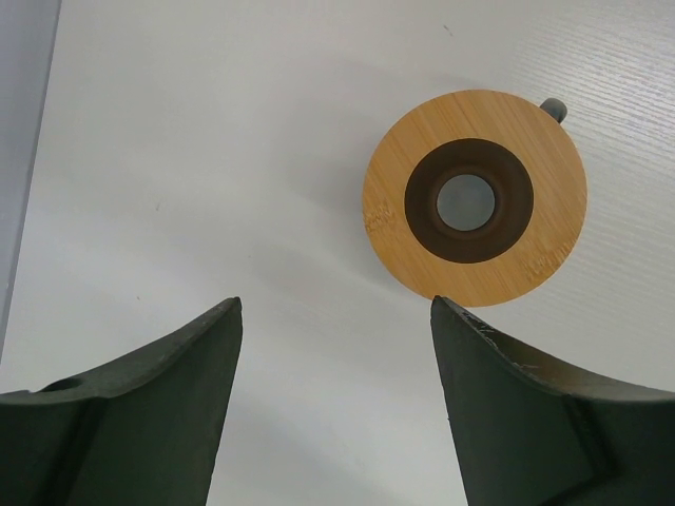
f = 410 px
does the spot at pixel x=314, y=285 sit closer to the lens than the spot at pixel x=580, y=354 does no
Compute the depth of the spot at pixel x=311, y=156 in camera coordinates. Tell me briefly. The z-distance from the camera to the spot at pixel x=311, y=156 is 36.2 cm.
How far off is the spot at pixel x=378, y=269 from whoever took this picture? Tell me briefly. The camera sees the spot at pixel x=378, y=269 at a depth of 35.9 cm.
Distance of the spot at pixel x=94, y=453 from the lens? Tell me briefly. From the lens, the spot at pixel x=94, y=453 is about 6.2 cm away.
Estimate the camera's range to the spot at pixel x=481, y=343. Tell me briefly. Seen from the camera, the spot at pixel x=481, y=343 lies at a depth of 9.9 cm.
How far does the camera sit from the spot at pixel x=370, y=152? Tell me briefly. Measured from the camera, the spot at pixel x=370, y=152 is 34.5 cm away.
